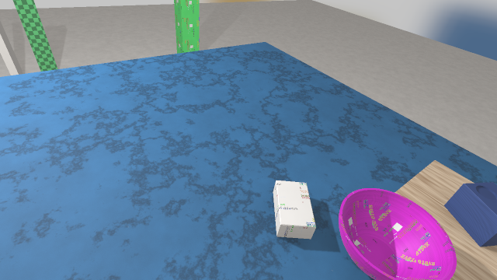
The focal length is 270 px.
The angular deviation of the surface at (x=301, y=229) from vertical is 2°.
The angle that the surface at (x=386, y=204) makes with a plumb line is 24°.
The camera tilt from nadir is 52°.
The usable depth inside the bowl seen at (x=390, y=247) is 6 centimeters.
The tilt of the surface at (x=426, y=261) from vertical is 32°.
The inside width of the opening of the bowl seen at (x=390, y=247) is 12 centimeters.
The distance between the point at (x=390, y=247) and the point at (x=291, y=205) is 14 centimeters.
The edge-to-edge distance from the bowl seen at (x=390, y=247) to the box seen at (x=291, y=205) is 3 centimeters.
